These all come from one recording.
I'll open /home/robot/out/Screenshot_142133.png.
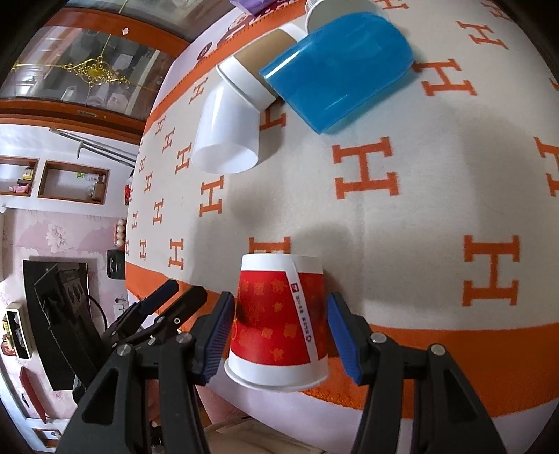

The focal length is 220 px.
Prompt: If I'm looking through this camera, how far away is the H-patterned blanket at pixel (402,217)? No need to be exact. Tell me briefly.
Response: Maybe 12 centimeters.

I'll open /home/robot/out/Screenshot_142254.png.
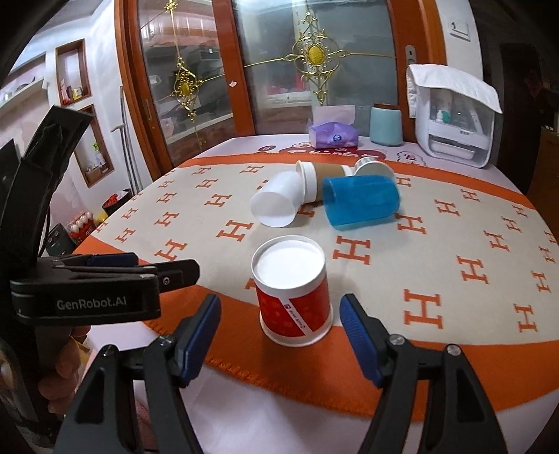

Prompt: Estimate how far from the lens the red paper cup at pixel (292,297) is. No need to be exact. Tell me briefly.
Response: I'd say 13 centimeters.

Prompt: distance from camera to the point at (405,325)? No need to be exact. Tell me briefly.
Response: 17 centimeters or so.

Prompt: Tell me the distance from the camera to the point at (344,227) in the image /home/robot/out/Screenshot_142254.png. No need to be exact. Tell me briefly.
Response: It's about 29 centimeters away.

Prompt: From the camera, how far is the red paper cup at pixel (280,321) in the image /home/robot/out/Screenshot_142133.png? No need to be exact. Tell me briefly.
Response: That's 11 centimeters.

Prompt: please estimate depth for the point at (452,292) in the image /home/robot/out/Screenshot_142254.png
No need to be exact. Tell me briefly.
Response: About 18 centimeters from the camera.

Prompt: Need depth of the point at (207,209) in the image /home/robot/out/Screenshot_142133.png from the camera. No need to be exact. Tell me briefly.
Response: Roughly 24 centimeters.

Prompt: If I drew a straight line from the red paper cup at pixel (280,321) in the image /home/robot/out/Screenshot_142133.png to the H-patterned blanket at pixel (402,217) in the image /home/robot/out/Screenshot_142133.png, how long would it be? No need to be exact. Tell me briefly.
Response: The distance is about 10 centimeters.

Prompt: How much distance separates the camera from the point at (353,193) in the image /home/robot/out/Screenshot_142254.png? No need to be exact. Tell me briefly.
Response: Close to 26 centimeters.

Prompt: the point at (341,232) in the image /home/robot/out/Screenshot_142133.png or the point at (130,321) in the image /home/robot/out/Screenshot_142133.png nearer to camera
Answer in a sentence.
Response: The closer one is the point at (341,232) in the image /home/robot/out/Screenshot_142133.png.

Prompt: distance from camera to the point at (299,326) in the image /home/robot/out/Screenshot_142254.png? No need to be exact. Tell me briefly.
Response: It's roughly 15 centimeters from the lens.

